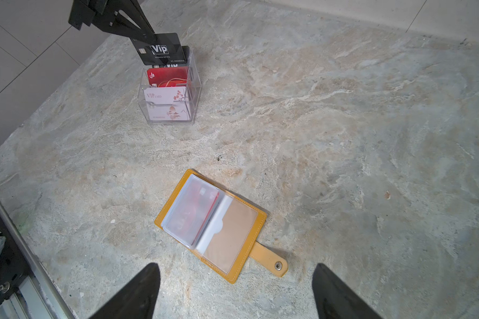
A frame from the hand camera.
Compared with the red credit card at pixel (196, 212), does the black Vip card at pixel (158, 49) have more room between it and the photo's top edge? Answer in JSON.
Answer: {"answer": "no"}
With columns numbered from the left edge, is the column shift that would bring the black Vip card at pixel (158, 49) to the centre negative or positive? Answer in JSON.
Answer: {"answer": "positive"}
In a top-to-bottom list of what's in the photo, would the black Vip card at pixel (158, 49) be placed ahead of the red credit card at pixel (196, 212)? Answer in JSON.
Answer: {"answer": "yes"}
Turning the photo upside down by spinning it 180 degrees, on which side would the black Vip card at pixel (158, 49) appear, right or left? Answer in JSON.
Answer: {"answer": "right"}
